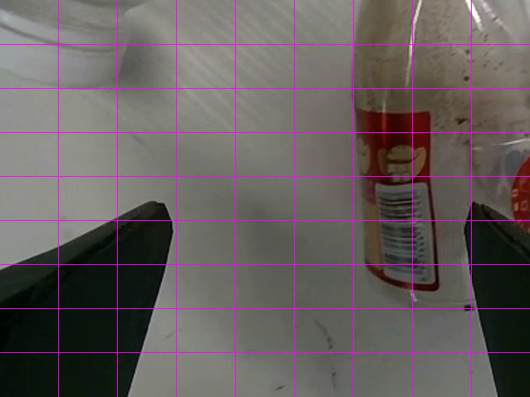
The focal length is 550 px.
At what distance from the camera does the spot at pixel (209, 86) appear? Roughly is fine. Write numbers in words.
twenty-one centimetres

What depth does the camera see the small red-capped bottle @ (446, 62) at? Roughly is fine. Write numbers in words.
fifteen centimetres

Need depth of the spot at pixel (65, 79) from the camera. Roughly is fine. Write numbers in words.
seventeen centimetres

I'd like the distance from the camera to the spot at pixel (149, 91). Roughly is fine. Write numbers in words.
twenty-two centimetres

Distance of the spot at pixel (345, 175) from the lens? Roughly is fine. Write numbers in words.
twenty-one centimetres

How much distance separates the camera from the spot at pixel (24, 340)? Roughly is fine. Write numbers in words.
nine centimetres

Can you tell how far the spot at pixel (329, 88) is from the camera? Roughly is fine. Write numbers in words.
twenty centimetres

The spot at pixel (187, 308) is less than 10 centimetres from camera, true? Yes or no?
no

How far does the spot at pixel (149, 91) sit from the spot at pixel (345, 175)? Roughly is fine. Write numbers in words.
eight centimetres

